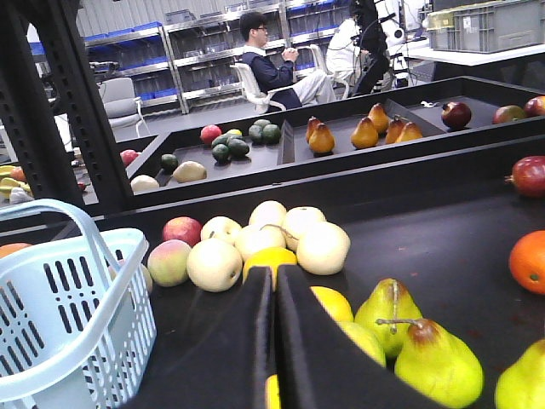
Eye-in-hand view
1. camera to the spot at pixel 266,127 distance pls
58.3in, roughly.
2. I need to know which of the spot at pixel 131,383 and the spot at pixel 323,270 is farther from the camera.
The spot at pixel 323,270.
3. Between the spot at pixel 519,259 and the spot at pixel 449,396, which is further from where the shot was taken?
I'd go with the spot at pixel 519,259.
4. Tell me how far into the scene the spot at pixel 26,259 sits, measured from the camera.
22.3in.
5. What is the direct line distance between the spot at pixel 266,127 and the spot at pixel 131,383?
Best guess: 43.8in.
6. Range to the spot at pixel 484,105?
Estimated at 55.5in.
